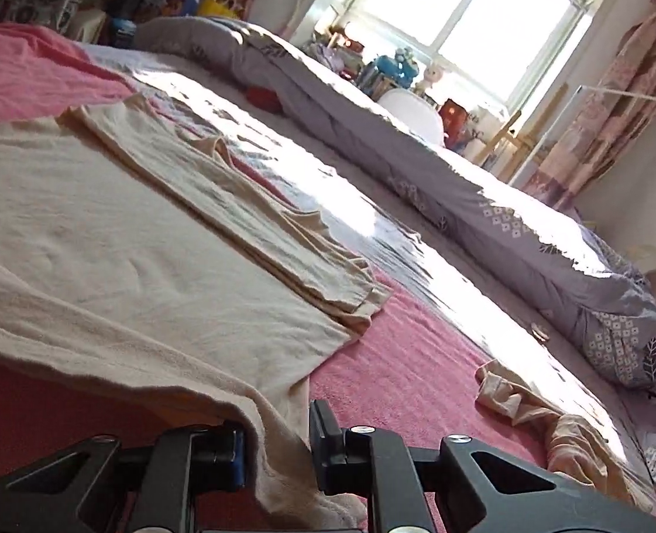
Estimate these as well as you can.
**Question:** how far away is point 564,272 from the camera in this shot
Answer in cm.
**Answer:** approx. 101.4 cm

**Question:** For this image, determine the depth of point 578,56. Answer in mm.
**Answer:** approx. 2029 mm

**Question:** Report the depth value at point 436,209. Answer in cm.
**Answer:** approx. 109.5 cm

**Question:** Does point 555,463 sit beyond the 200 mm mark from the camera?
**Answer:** yes

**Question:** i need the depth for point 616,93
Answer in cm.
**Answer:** approx. 180.0 cm

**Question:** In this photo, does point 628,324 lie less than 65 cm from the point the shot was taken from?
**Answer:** no

